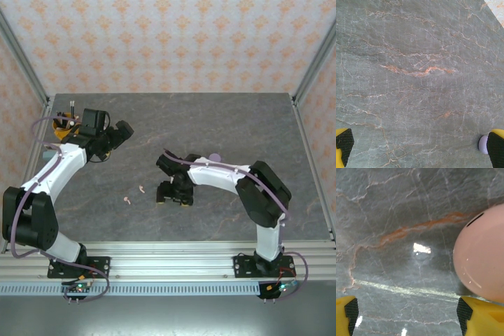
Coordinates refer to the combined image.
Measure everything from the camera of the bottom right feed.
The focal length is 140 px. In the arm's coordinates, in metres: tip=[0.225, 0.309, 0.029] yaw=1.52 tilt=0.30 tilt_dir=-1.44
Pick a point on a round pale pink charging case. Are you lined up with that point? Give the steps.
Round pale pink charging case: at (488, 252)
Where the gripper would land: (412, 289)
Gap right in the picture ≈ 0.037 m
Gap up in the picture ≈ 0.047 m
Picture right, in the arm's axes = (cos(yaw), sin(yaw)) = (cos(1.52), sin(1.52)) = (0.051, 0.999)
Picture up, in the arm's axes = (-sin(yaw), cos(yaw)) = (-0.999, 0.051)
Move = gap right × picture right + gap up × picture up = 0.037 × (0.051, 0.999) + 0.047 × (-0.999, 0.051) = (-0.045, 0.039) m
New position = tip + move = (0.225, 0.309) + (-0.045, 0.039) = (0.180, 0.348) m
Distance to move = √((-0.045)² + 0.039²) = 0.060 m
Lined up (within 0.02 m)? 0.060 ≥ 0.02, so no
